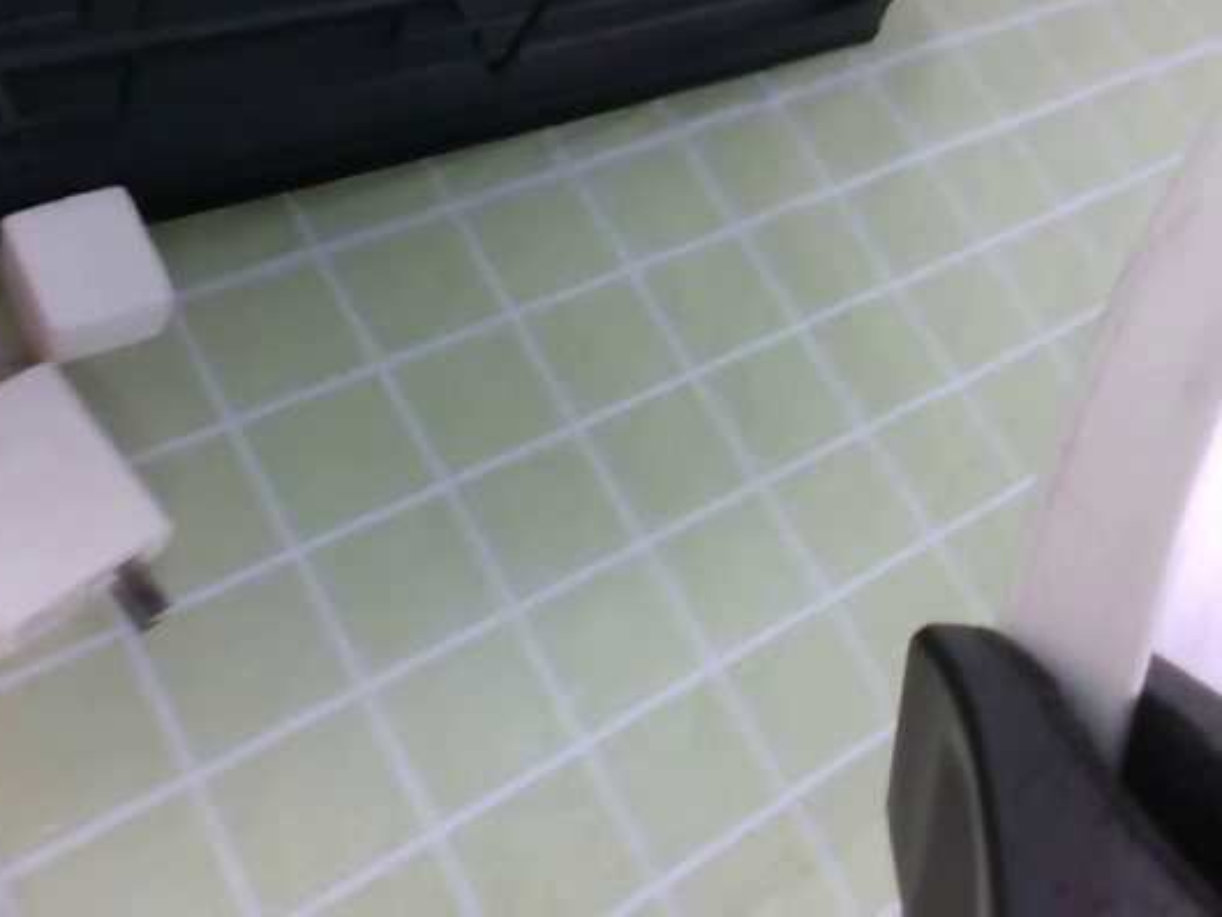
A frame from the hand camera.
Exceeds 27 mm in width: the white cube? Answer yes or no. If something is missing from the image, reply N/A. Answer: Yes.
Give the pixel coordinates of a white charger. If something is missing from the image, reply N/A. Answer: (21, 500)
